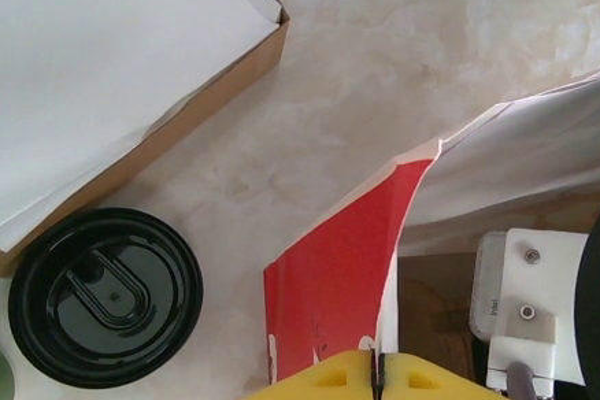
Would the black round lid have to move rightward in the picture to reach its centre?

yes

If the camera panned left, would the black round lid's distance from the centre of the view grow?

no

